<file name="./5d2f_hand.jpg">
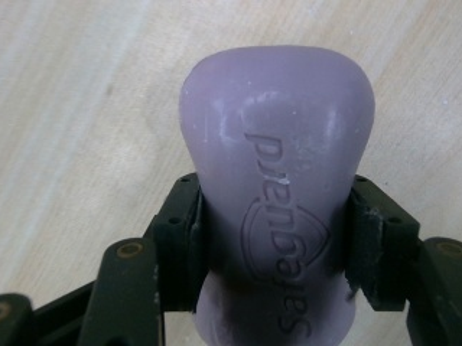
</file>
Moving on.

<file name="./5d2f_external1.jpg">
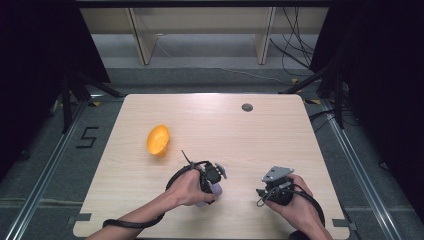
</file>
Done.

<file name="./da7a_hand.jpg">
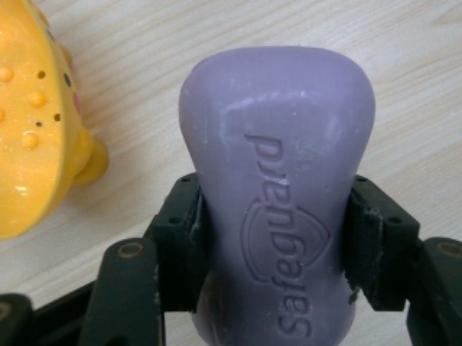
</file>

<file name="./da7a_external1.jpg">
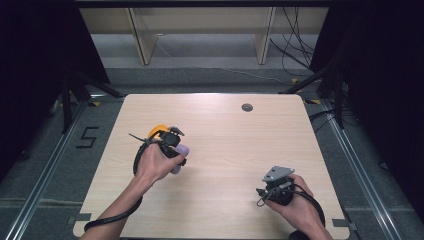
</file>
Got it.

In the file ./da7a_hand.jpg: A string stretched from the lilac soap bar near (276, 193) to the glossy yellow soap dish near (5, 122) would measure 6.0 in.
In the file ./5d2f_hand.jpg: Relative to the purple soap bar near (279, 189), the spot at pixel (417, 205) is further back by 1.7 in.
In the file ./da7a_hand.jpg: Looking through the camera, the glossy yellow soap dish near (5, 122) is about 6.3 in away.
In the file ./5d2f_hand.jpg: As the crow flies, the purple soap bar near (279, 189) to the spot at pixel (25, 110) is 4.0 in.
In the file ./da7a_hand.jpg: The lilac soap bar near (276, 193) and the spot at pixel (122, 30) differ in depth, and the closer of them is the lilac soap bar near (276, 193).
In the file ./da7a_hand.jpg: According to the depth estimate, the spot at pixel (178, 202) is 3.2 in from the camera.
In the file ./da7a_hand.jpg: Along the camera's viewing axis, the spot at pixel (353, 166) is 3.1 in out.
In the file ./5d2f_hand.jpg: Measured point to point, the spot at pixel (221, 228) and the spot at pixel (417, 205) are 3.2 in apart.
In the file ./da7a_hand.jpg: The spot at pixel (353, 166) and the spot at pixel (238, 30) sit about 5.5 in from each other.
